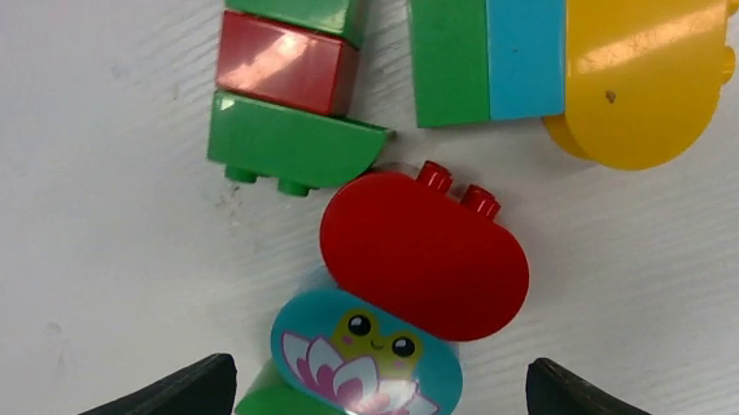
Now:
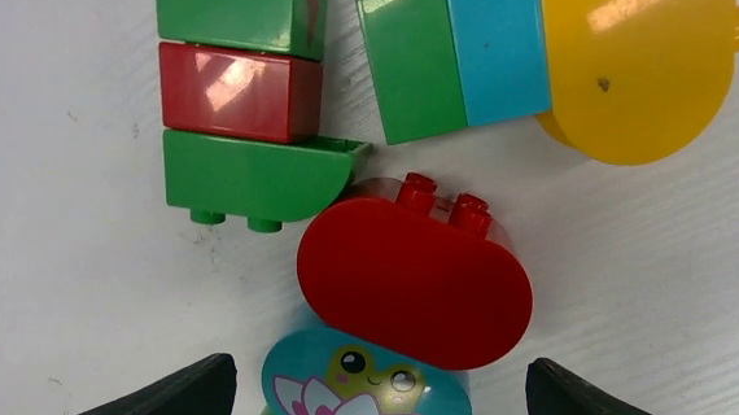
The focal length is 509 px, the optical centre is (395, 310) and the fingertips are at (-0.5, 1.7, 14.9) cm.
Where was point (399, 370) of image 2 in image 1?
[401, 337]
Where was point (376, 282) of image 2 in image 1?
[391, 251]
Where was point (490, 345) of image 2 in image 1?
[488, 320]
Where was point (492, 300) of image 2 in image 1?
[493, 277]
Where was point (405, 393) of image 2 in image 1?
[403, 359]
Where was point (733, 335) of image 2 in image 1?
[696, 340]
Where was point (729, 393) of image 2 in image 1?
[687, 394]
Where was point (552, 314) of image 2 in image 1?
[542, 305]
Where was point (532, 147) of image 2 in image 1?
[538, 151]
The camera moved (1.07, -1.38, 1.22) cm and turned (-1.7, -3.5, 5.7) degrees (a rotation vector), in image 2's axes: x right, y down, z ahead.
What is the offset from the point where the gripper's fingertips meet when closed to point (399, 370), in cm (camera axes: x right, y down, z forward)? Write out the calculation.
In image 1: (401, 337)
Lens distortion: small
Corrected for the turn = (401, 337) rotated by (1.7, 3.5, -5.7) degrees = (434, 320)
Disparity in y = 320 - 370 = -50 px
Pixels from centre = 320 - 310 = 10 px
Depth = (focal length * move down - pixels from centre * move ahead) / disparity = (509 * (-1.38) - 10 * 1.22) / (-50) = (-702.42 - 12.2) / (-50) = -714.62 / (-50) = 14.3 cm
Right of the camera = (x - centre x) * depth / focal length = (399 - 395) * 14.3 / 509 = 0.1 cm
Down from the camera = (y - centre y) * depth / focal length = (370 - 310) * 14.3 / 509 = 1.7 cm
Offset = (right, down, depth) - fingertips = (0.1, 1.7, 14.3) - (-0.5, 1.7, 14.9) = (0.6, 0.0, -0.6) cm
Between the fingers? yes
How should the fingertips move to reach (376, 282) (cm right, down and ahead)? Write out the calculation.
In image 1: (391, 251)
Lens distortion: small
Corrected for the turn = (391, 251) rotated by (1.7, 3.5, -5.7) degrees = (415, 235)
Disparity in y = 235 - 282 = -47 px
Pixels from centre = 235 - 310 = -75 px
Depth = (focal length * move down - pixels from centre * move ahead) / disparity = (509 * (-1.38) - (-75) * 1.22) / (-47) = (-702.42 - (-91.5)) / (-47) = -610.92 / (-47) = 13.0 cm
Right of the camera = (x - centre x) * depth / focal length = (376 - 395) * 13.0 / 509 = -0.5 cm
Down from the camera = (y - centre y) * depth / focal length = (282 - 310) * 13.0 / 509 = -0.7 cm
Offset = (right, down, depth) - fingertips = (-0.5, -0.7, 13.0) - (-0.5, 1.7, 14.9) = (0.0, -2.4, -1.9) cm
Between the fingers? no
